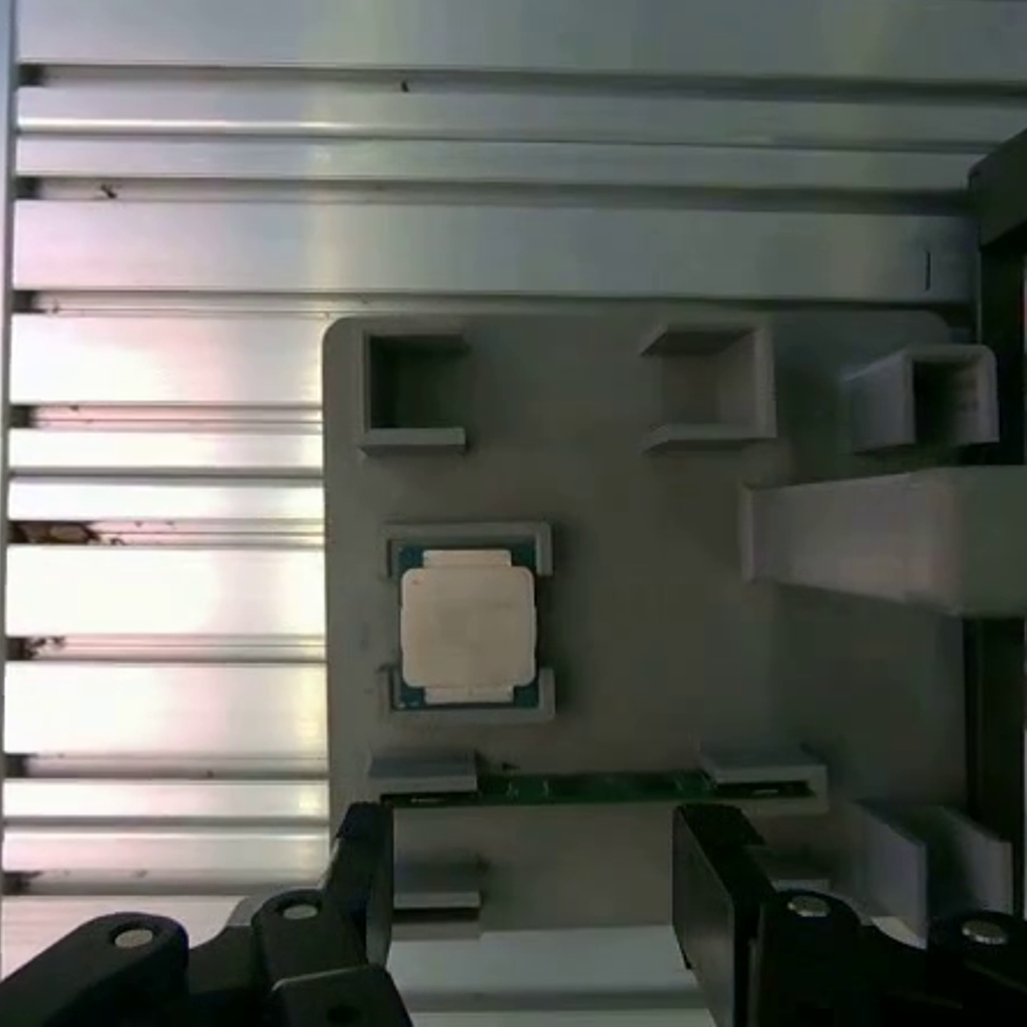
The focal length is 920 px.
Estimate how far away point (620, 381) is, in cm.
30.9
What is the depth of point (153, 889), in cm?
30.8
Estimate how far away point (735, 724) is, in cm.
30.8
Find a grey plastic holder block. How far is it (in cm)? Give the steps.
Pixel: (926, 394)
Edges: (846, 400), (995, 394)
Apparent size = √((995 - 846)² + (400 - 394)²) = 149 px
Real size ≈ 4.4 cm
Depth = focal length · real size / apparent size = 920 · 4.4 / 149 = 27.2 cm
